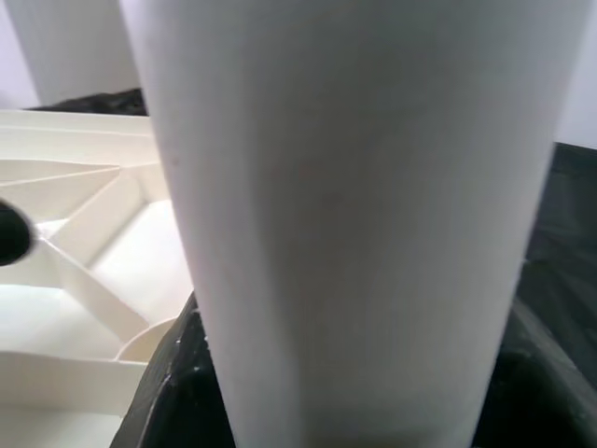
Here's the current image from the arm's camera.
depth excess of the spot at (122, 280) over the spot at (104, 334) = 3.1 centimetres
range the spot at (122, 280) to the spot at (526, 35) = 23.2 centimetres
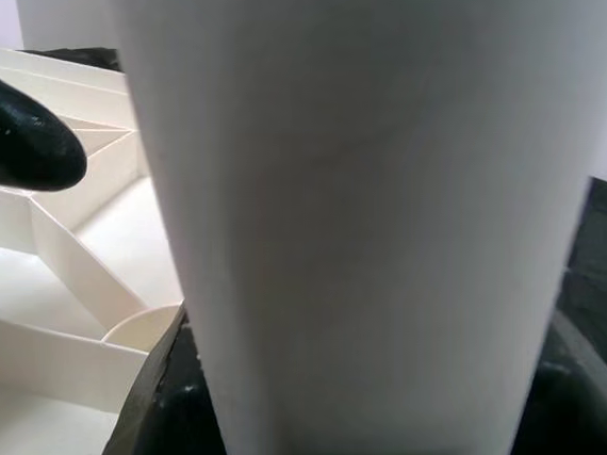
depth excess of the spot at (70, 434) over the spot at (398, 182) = 10.1 centimetres
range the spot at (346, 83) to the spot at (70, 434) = 15.6 centimetres
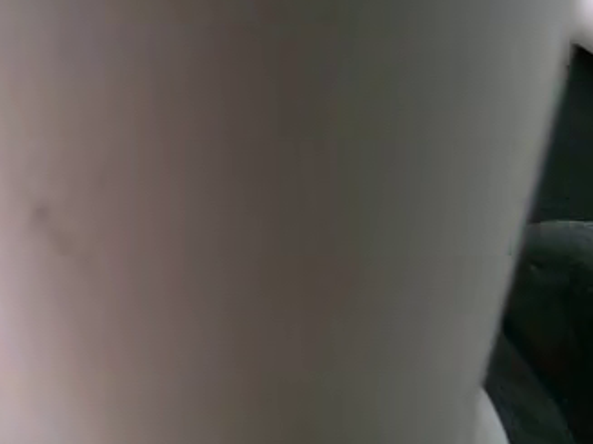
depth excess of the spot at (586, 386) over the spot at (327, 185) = 2.4 centimetres
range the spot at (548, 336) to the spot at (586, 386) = 0.6 centimetres
